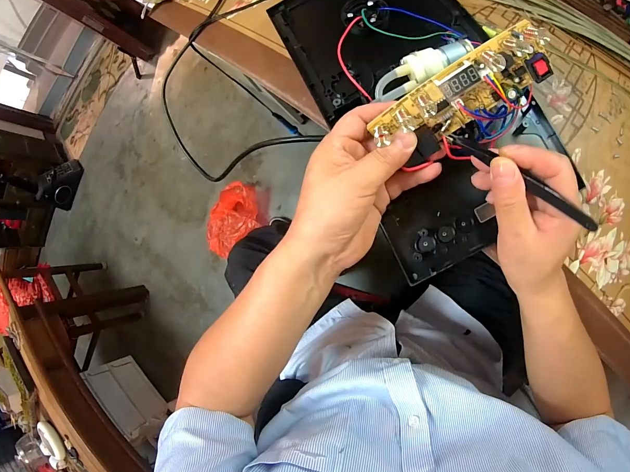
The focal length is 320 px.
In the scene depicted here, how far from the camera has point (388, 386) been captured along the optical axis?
10.69 inches

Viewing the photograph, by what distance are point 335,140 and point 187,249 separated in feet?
3.861

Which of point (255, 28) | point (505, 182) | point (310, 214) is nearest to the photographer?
point (505, 182)

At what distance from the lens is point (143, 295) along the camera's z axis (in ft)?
4.365

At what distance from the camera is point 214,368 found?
262mm

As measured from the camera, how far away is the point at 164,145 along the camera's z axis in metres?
1.331

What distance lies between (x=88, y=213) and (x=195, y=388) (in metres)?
1.720

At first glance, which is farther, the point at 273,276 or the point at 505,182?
the point at 273,276

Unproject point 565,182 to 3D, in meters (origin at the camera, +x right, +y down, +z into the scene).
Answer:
(0.157, -0.034, 0.155)

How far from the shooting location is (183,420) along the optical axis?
0.819 ft

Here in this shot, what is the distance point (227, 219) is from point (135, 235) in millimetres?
607

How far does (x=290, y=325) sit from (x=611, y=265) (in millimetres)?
342

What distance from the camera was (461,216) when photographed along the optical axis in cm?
26.5

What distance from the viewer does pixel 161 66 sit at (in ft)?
4.449

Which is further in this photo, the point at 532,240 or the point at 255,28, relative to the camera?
the point at 255,28

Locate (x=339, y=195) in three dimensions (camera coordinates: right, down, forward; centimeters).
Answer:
(1.6, -2.7, 21.1)

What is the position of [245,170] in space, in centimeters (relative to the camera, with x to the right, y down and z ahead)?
(-25.9, -23.7, 114.7)

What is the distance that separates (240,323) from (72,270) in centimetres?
155.1

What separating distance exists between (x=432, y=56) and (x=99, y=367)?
5.773ft

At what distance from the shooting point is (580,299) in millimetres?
244

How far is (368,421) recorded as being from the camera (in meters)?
0.266

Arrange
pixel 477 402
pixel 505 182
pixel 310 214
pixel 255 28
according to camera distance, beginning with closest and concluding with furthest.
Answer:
pixel 505 182, pixel 310 214, pixel 477 402, pixel 255 28

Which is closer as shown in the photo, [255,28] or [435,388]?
[435,388]
